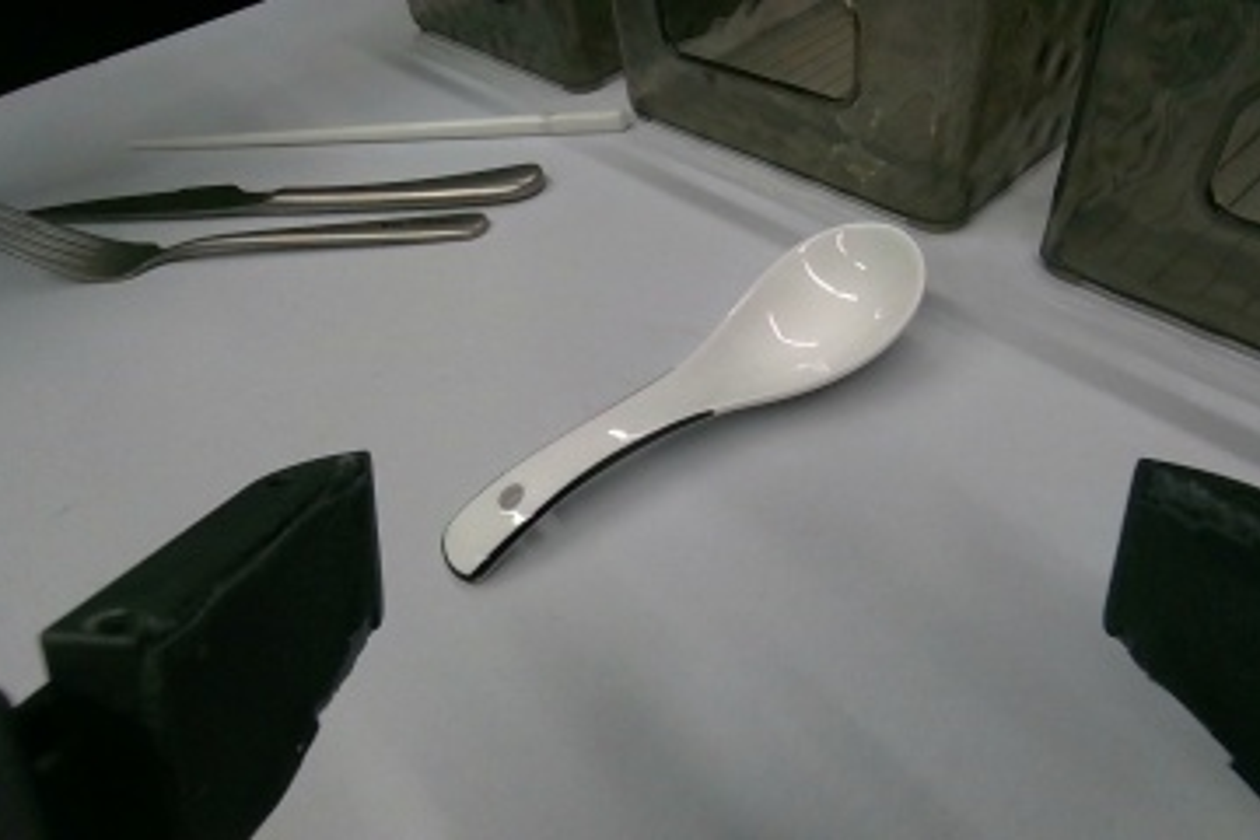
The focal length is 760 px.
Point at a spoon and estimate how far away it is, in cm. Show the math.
Pixel: (827, 306)
Edge pixels: (449, 559), (915, 248)
Apparent size = sqrt((915 - 449)^2 + (559 - 248)^2) = 560 px
Physical size ≈ 13.2 cm
Depth = focal length * physical size / apparent size = 760 * 13.2 / 560 = 17.9 cm
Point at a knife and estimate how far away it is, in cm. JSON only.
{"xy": [502, 183], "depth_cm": 27.4}
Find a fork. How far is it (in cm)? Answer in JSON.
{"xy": [89, 257], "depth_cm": 28.7}
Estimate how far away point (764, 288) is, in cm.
20.0
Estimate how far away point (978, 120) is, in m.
0.204
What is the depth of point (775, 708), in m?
0.139
